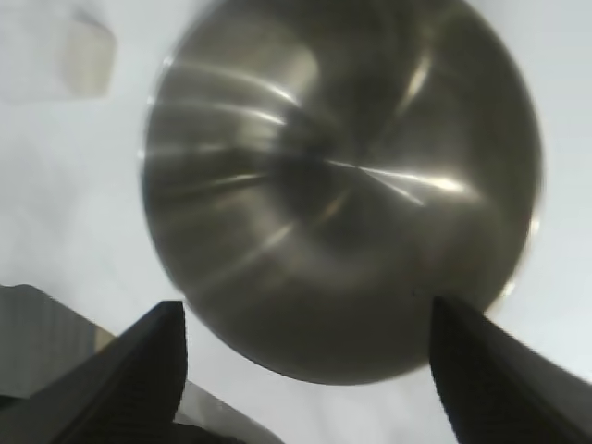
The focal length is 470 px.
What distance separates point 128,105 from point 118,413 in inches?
11.16

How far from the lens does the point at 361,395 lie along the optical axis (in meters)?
0.325

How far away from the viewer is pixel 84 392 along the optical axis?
78 millimetres

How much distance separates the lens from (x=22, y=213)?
1.222 feet

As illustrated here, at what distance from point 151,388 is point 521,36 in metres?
0.255

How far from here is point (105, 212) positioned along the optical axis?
0.352 meters

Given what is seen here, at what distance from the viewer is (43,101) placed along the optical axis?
0.347 metres

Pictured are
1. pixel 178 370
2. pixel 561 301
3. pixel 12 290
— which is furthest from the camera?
pixel 12 290

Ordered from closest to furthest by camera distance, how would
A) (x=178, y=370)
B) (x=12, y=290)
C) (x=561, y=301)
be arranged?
(x=178, y=370) → (x=561, y=301) → (x=12, y=290)

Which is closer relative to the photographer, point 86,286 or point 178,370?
point 178,370

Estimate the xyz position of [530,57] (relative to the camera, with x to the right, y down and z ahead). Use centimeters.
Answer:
(12.5, -8.3, 25.8)

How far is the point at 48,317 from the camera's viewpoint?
1.268ft

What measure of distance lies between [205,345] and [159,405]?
257mm

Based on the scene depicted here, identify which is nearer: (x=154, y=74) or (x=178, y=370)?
(x=178, y=370)

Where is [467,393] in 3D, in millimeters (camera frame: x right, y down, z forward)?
(35, 38, 99)

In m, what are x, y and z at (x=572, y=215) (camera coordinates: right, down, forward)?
(0.152, 0.002, 0.267)

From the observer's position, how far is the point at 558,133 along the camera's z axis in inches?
10.28

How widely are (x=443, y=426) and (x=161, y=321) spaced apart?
27.1 centimetres

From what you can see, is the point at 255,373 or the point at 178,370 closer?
the point at 178,370

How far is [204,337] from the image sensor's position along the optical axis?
349 mm

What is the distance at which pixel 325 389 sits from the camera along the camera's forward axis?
331 millimetres

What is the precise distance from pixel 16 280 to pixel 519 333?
0.376m

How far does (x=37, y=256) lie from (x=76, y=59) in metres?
0.157
